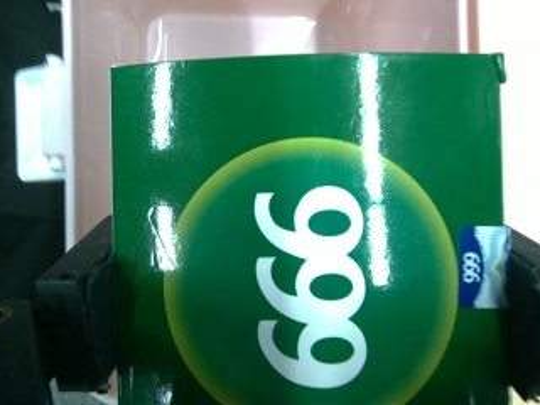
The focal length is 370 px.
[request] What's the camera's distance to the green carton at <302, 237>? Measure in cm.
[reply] 6.7
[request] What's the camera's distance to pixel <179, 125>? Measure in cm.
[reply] 6.7
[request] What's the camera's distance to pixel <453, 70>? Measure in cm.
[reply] 6.7
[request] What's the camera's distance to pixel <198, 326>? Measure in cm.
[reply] 6.8
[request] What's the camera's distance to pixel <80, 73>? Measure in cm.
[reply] 13.7
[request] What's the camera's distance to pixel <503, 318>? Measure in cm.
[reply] 7.0
